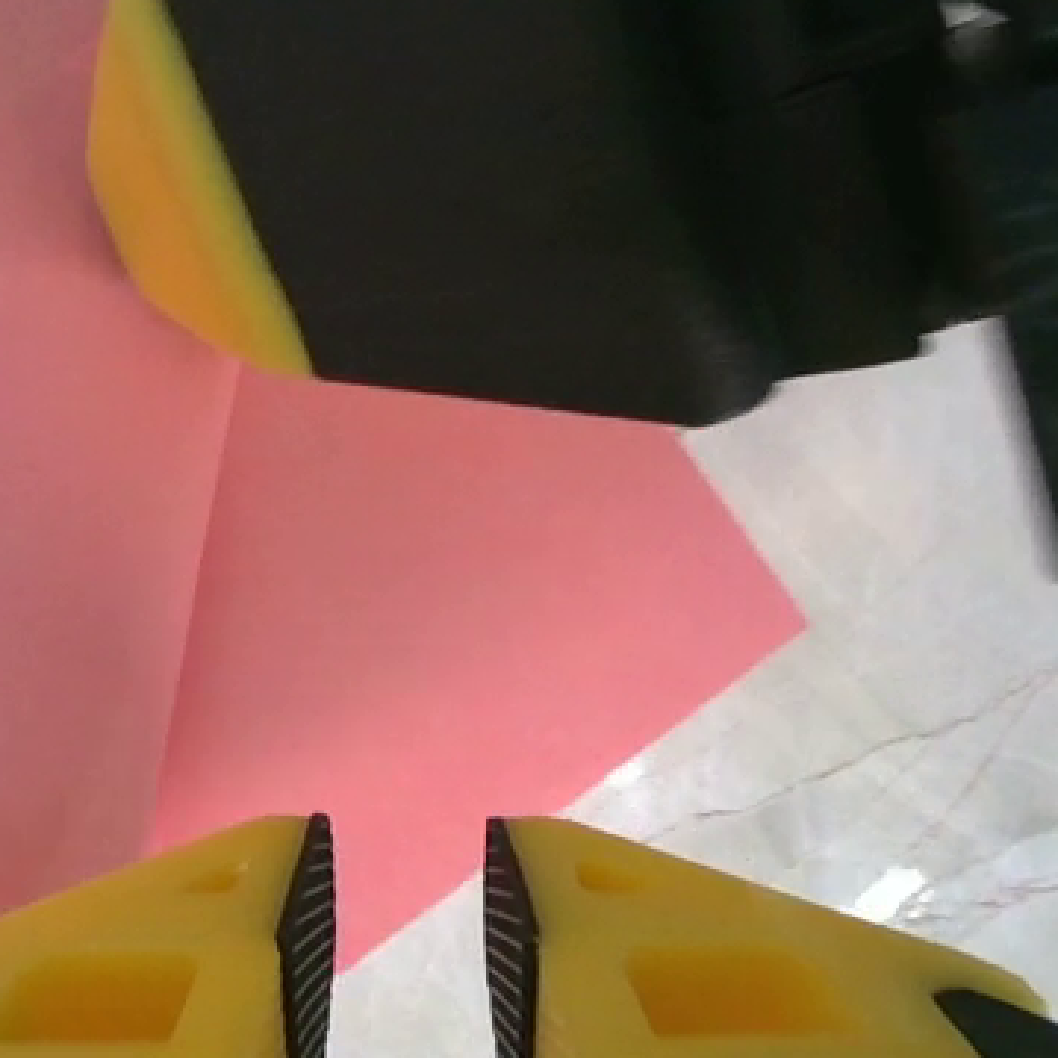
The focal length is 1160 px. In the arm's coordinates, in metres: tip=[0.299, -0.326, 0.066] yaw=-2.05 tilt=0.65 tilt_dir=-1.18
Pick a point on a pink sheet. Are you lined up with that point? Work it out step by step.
Pink sheet: at (83, 593)
Going straight down, the gripper lands at: (234, 755)
Offset right in the picture ≈ -0.017 m
Offset up in the picture ≈ 0.019 m
Picture right, in the arm's axes = (cos(yaw), sin(yaw)) = (cos(-2.05), sin(-2.05)) = (-0.461, -0.887)
Picture up, in the arm's axes = (-sin(yaw), cos(yaw)) = (0.887, -0.461)
Move = offset right × picture right + offset up × picture up = -0.017 × (-0.461, -0.887) + 0.019 × (0.887, -0.461) = (0.025, 0.006) m
Goal = tip + move = (0.299, -0.326) + (0.025, 0.006) = (0.324, -0.320) m
Distance to move = √(0.025² + 0.006²) = 0.026 m
Lined up (within 0.02 m)? 0.026 ≥ 0.02, so no
